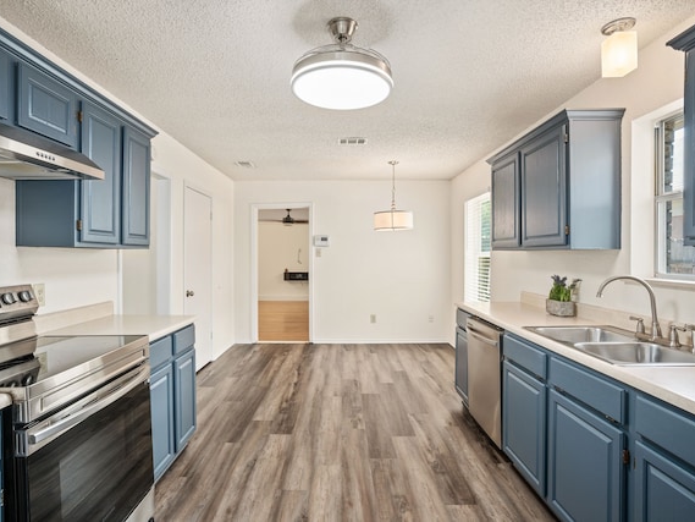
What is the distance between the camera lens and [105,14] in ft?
5.97

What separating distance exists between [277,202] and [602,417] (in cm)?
488

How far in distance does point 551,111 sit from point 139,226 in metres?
3.23

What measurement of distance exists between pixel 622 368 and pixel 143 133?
3.01 m

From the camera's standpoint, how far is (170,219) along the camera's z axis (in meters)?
3.69

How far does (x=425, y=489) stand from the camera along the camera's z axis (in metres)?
2.26

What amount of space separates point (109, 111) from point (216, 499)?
2.31 metres

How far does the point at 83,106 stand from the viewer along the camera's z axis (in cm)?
208

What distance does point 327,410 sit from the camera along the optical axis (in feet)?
11.0

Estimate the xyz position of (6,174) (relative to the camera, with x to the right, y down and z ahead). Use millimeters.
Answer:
(-1668, -424, 1873)

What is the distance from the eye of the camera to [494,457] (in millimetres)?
2625

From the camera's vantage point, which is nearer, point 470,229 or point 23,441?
point 23,441

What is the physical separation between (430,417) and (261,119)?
2844 millimetres

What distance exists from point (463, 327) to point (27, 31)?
3.43 metres

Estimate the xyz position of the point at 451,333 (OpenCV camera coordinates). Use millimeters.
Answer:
(1526, 1063, 5758)

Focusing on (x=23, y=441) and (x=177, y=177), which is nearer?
(x=23, y=441)

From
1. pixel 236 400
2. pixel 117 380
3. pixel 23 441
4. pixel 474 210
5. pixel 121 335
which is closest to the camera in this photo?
pixel 23 441

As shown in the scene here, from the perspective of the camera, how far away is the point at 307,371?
14.6ft

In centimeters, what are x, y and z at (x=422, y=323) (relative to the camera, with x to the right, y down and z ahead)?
(111, 94, 586)

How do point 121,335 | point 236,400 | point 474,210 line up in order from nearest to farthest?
point 121,335, point 236,400, point 474,210

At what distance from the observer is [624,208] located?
2.38 m

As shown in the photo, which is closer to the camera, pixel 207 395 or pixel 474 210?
pixel 207 395

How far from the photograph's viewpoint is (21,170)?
70.4 inches
